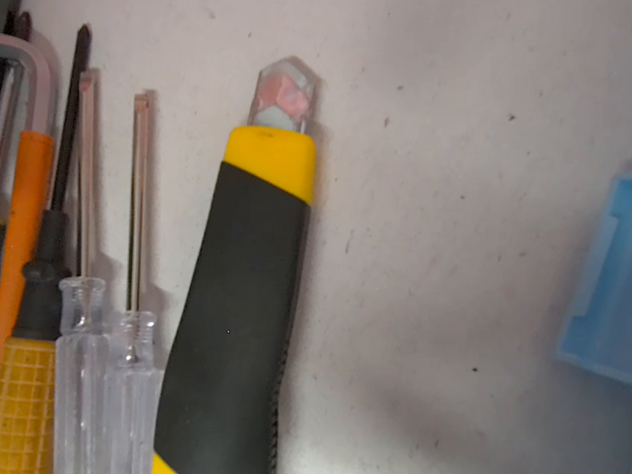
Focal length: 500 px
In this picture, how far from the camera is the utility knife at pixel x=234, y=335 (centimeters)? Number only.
14.6
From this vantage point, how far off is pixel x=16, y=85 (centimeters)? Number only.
18.8
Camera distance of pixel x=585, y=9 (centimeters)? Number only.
15.9
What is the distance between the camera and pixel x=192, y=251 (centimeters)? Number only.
16.9
